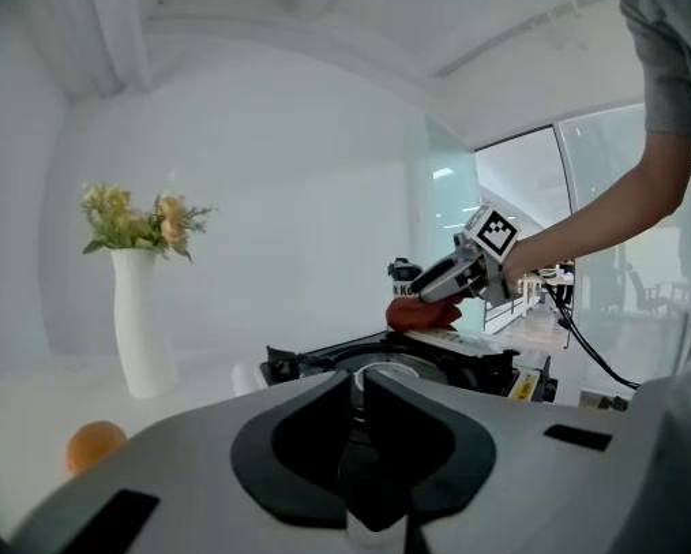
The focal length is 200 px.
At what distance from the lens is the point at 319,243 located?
108.4 cm

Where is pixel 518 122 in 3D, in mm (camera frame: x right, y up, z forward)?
(1627, 1467, 1278)

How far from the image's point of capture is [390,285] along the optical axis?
4.333 ft

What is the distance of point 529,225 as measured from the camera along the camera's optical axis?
2.94 metres

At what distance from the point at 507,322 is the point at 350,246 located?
2.95 metres

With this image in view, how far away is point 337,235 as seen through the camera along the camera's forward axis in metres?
1.13

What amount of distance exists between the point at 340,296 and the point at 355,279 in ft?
0.45

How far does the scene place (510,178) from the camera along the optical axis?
214.3 centimetres

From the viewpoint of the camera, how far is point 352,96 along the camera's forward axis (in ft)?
3.68

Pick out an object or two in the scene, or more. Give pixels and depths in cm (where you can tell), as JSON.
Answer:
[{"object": "stove", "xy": [402, 359], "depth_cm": 24.7}, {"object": "vase", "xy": [138, 328]}, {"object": "cloth", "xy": [421, 317], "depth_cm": 33.8}, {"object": "fruit", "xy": [96, 445]}]

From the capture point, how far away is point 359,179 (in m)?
1.18

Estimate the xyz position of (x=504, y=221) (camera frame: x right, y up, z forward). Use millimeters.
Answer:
(243, 83, 258)

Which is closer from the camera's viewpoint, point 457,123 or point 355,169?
point 355,169

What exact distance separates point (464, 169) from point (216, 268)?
2.17m

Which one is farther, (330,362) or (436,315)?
(436,315)

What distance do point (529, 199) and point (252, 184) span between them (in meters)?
3.91

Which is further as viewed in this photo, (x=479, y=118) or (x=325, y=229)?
(x=479, y=118)

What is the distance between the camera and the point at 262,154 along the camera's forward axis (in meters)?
0.91
